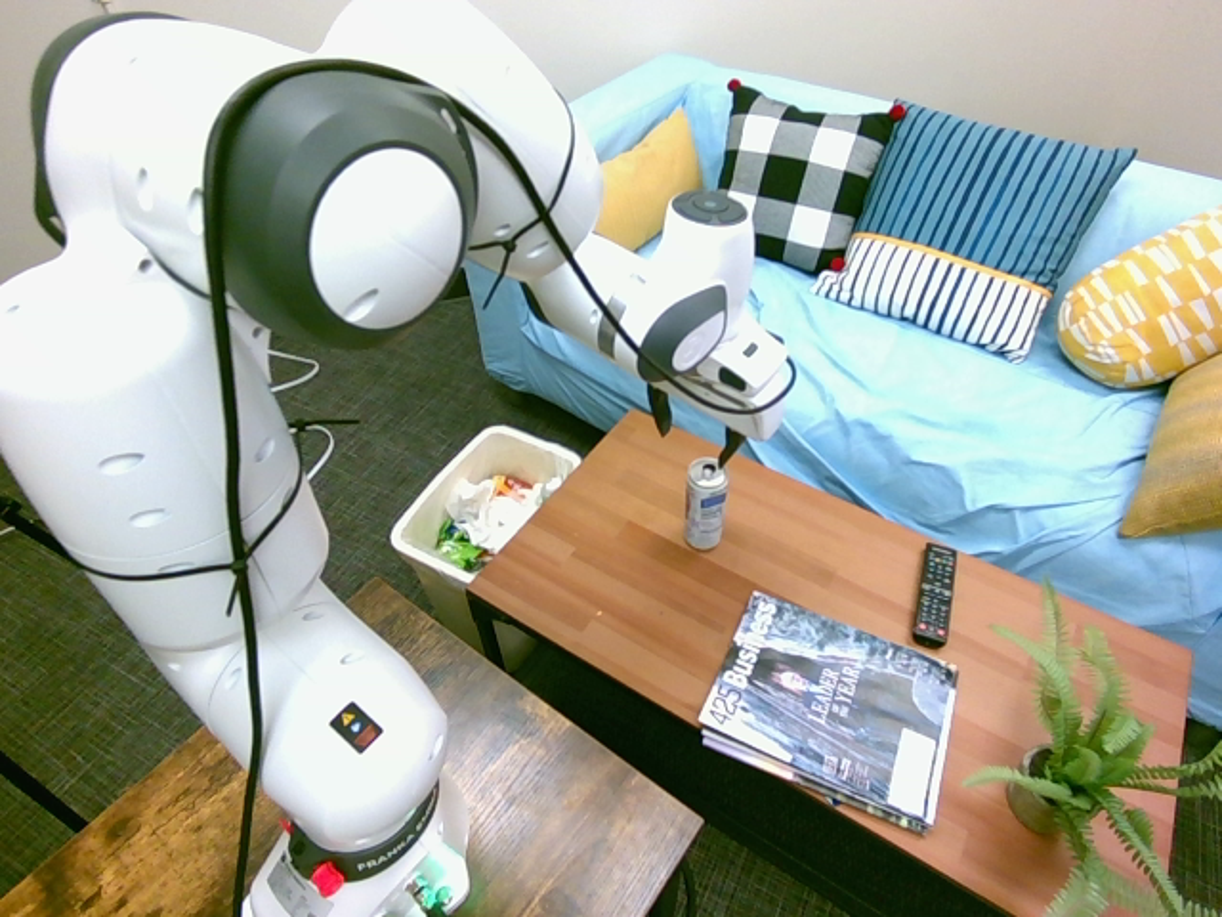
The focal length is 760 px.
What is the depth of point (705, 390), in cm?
82.5
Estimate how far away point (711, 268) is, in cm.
66.0
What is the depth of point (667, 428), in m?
0.948
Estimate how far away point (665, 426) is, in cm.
94.1
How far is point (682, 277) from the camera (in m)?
0.648
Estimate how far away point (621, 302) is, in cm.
65.1
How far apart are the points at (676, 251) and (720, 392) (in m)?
0.203
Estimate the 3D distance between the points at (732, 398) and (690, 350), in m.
0.152
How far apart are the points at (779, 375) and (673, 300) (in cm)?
19.2
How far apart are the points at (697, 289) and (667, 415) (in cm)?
28.9
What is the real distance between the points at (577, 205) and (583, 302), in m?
0.223
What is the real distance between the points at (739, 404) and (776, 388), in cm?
4.3
